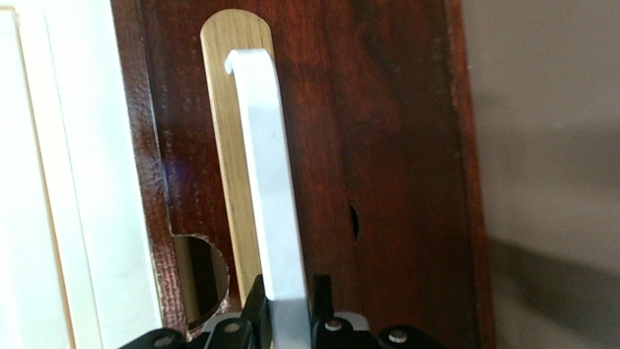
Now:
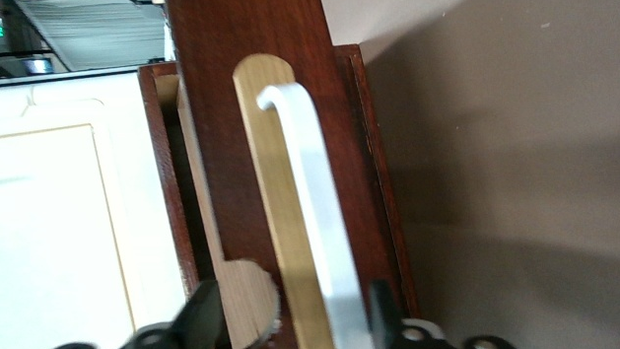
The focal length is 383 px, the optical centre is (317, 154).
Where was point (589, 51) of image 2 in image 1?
out of view
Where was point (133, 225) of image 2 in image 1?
[80, 181]
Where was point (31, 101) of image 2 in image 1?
out of view
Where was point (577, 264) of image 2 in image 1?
out of view
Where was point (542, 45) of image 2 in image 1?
out of view
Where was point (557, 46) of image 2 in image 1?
out of view
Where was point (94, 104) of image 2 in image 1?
out of view
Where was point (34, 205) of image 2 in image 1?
out of view
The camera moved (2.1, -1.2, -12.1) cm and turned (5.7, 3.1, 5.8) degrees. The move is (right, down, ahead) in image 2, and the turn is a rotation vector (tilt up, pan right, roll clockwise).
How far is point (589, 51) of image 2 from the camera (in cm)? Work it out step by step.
In image 1: out of view, so can't triangulate
Depth by eye ~ 19.2 cm
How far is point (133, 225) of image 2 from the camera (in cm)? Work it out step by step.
In image 1: (80, 181)
Lens distortion: small
With the camera's turn undone = (80, 181) rotated by (-5.7, -3.1, -5.8) degrees = (53, 248)
Shift in x = 53 - 133 = -80 px
Pixels from centre = 53 - 317 = -264 px
Depth = (focal length * move right - pixels from centre * move ahead) / shift = (383 * 2.1 - (-264) * (-12.1)) / (-80) = (804.3 - 3194.4) / (-80) = -2390.1 / (-80) = 29.9 cm
